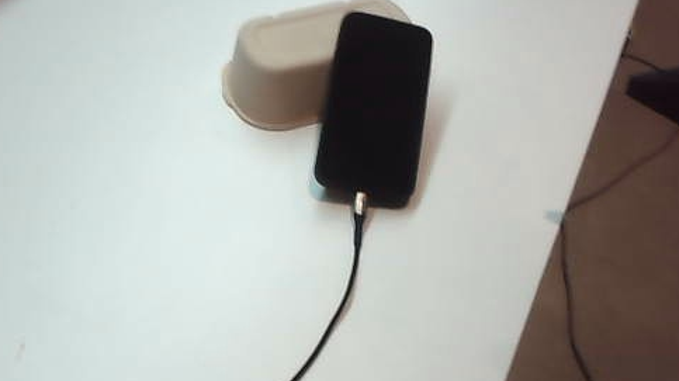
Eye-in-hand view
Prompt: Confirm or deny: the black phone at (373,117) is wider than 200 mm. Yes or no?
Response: No

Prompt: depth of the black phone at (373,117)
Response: Roughly 514 mm from the viewpoint.

